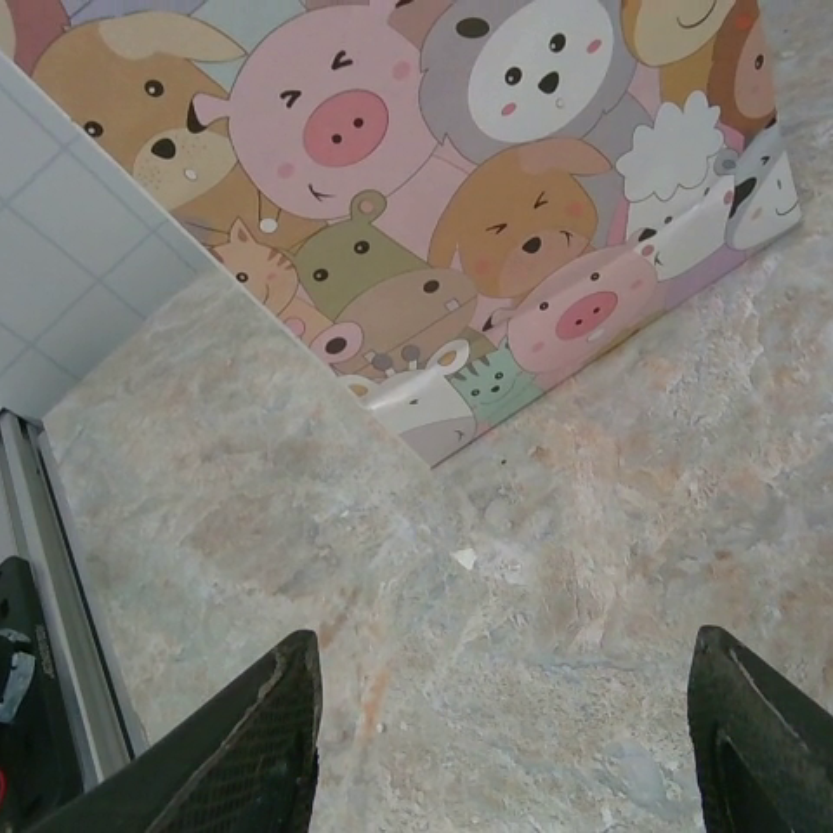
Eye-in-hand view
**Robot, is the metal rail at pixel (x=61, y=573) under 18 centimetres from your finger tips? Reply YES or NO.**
NO.

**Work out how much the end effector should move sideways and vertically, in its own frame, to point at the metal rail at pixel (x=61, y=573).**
27.4 centimetres left, then 19.8 centimetres down.

